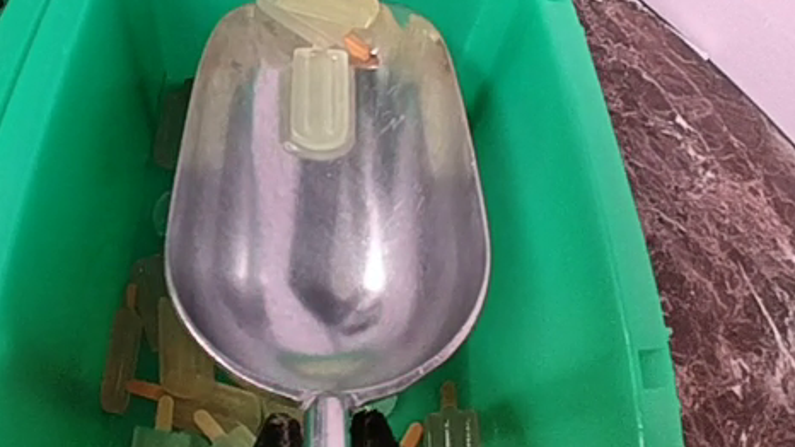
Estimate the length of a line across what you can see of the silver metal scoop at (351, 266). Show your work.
Physical span ~ 5.8 cm
Opposite edges: (167, 233), (484, 291)
Span in the image = sqrt((484 - 167)**2 + (291 - 233)**2) = 322 px
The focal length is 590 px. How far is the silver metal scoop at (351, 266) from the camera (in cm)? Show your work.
Distance = focal length * physical span / span in the image = 590 * 5.8 / 322 = 10.6 cm
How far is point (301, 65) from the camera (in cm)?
13.6
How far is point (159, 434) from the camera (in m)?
0.13
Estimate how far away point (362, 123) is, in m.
0.13
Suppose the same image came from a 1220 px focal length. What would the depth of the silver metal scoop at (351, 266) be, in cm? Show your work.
Distance = focal length * physical span / span in the image = 1220 * 5.8 / 322 = 22.0 cm
